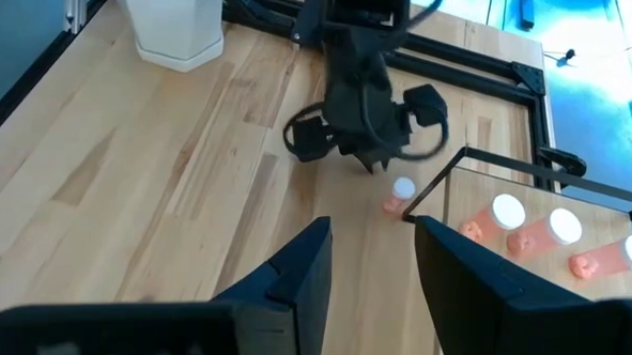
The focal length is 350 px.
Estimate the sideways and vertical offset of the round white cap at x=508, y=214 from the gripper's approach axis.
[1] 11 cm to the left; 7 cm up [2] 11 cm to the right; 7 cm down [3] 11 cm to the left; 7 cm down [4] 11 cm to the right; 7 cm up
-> [2] 11 cm to the right; 7 cm down
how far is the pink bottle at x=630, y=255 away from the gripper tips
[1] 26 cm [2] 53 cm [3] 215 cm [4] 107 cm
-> [1] 26 cm
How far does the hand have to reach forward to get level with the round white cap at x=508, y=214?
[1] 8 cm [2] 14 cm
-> [2] 14 cm
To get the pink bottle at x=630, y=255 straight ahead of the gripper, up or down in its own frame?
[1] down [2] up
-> [1] down
